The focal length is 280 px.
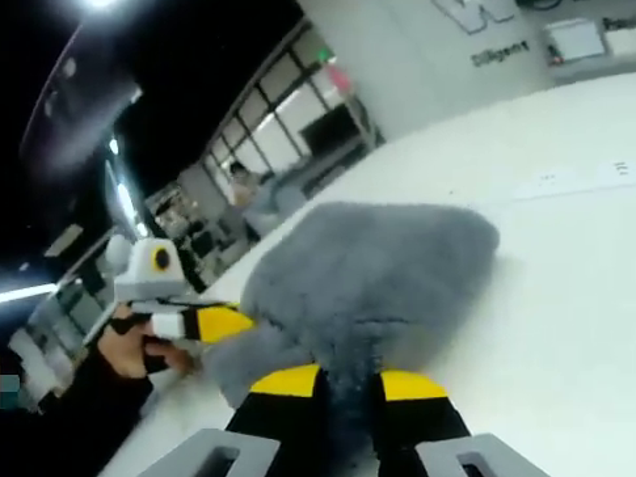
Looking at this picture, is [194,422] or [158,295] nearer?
[194,422]

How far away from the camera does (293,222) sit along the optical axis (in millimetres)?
693

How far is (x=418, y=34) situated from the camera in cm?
183.8

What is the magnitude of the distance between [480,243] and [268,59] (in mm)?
4408

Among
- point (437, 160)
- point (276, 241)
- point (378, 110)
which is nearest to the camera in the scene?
point (437, 160)

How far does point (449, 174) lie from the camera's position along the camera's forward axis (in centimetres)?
37.1

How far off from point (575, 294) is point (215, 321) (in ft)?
0.82

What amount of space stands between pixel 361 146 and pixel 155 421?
2.73m

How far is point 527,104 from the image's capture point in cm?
47.0

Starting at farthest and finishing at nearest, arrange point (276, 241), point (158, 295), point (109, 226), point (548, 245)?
1. point (109, 226)
2. point (276, 241)
3. point (158, 295)
4. point (548, 245)

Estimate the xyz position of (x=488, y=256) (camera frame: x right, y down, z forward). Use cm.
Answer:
(10.5, 1.1, 14.9)

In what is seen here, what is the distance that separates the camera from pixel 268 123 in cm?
452.6

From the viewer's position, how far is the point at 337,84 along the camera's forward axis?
7.780 ft

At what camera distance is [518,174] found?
24.7 centimetres

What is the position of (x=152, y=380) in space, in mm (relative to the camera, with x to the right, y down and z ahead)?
(-269, 222, 344)

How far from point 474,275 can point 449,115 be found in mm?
2555

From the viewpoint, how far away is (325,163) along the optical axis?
240.4cm

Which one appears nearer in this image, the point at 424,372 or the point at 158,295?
the point at 424,372

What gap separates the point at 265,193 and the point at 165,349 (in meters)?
2.27

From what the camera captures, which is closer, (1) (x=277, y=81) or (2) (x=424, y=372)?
(2) (x=424, y=372)

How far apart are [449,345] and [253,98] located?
16.599ft

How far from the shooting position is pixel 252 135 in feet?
16.16

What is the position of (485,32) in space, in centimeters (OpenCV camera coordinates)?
(130.2, -169.9, 147.5)
